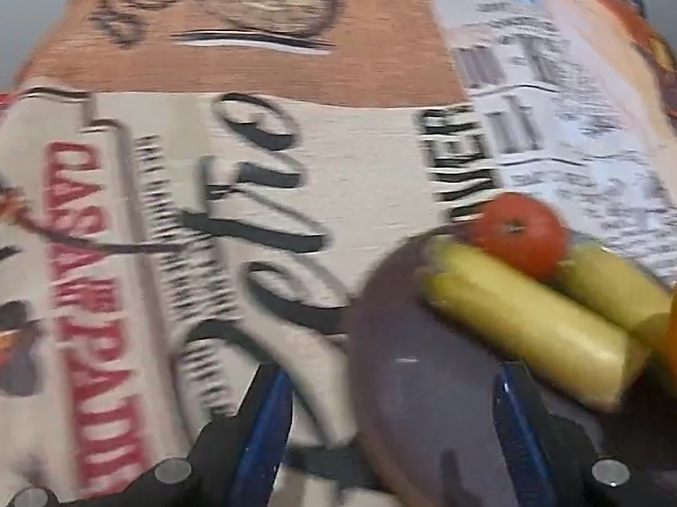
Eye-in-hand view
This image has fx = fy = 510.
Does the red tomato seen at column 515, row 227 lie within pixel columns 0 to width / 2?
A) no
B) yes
A) no
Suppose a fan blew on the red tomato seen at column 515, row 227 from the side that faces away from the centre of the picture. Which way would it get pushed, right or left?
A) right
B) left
B) left
